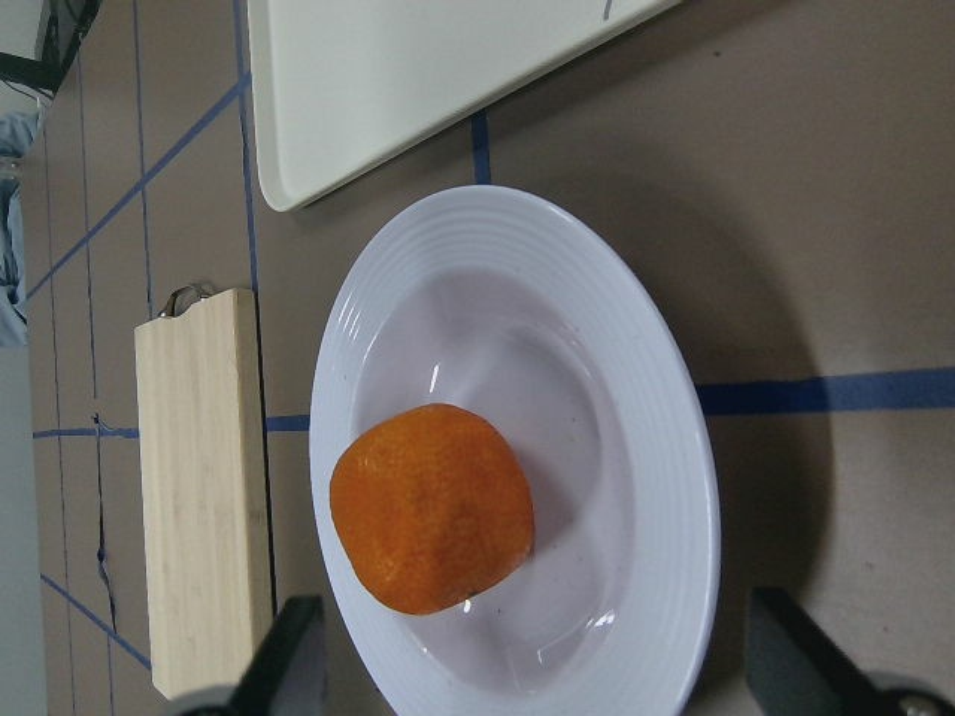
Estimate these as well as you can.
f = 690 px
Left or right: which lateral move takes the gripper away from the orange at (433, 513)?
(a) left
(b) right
b
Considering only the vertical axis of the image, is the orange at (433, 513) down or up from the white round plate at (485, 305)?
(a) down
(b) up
a
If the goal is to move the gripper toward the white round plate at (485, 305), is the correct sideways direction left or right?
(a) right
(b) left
b
